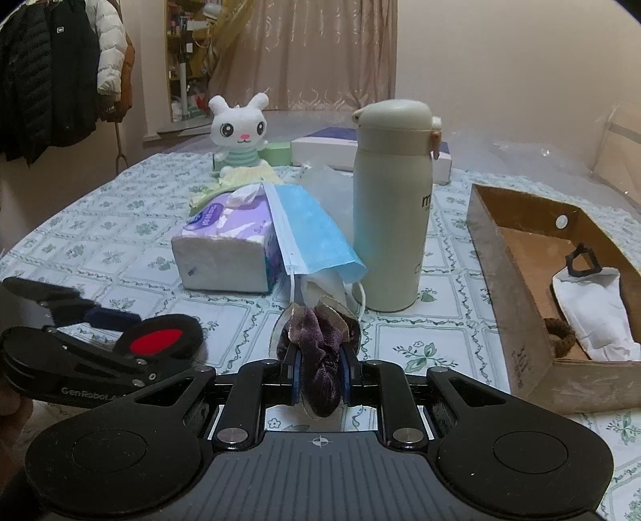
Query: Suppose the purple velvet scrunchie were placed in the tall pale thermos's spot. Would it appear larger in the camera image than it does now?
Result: no
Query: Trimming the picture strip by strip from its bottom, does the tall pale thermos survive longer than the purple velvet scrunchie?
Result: yes
